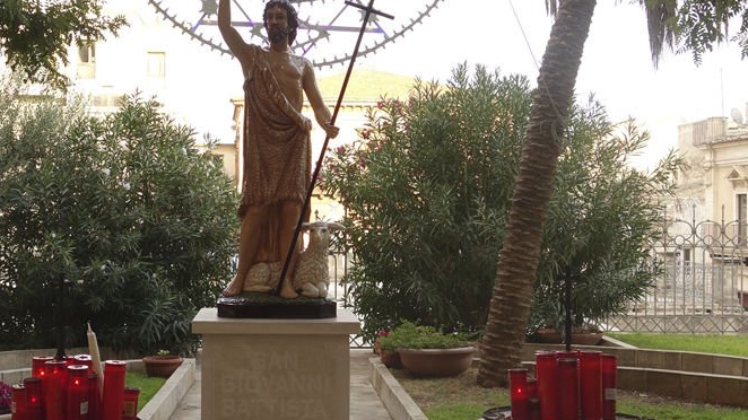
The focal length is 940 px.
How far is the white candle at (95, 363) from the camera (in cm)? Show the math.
Edges: (88, 323), (102, 393)
Real size ~ 29.6 cm
Size in pixels = sqrt((102 - 88)**2 + (393 - 323)**2) = 71 px
Distance = focal length * real size / size in pixels = 940 * 29.6 / 71 = 391.9 cm
